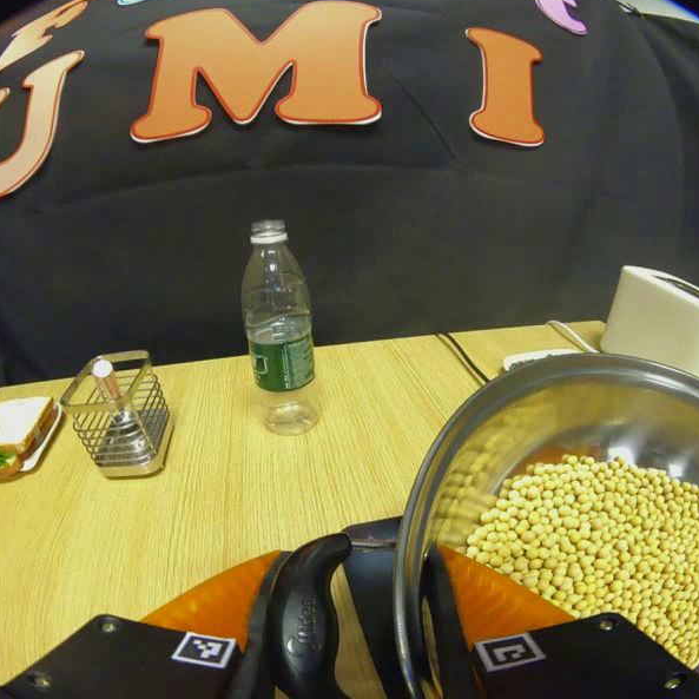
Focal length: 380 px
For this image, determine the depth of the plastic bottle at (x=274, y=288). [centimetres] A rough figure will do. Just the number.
31

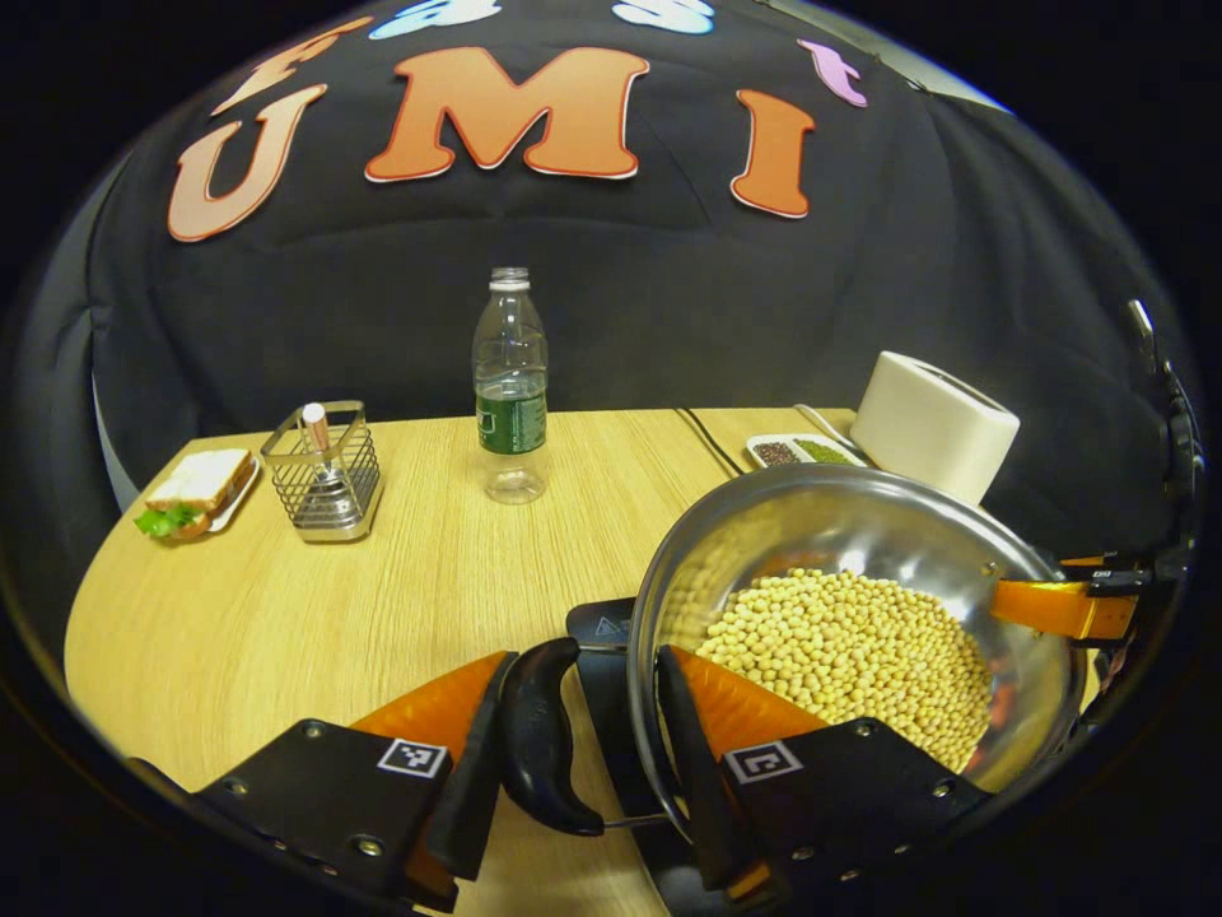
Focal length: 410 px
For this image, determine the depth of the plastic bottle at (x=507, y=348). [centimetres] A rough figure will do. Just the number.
30

